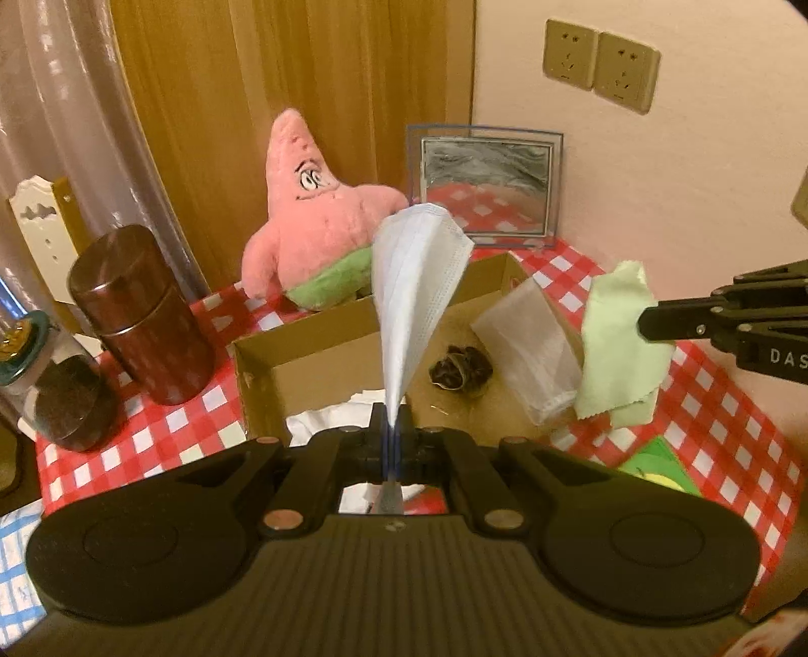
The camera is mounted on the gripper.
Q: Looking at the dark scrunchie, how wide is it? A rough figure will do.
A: 5 centimetres
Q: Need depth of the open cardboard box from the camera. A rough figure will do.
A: 41 centimetres
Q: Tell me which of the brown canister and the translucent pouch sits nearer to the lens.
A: the brown canister
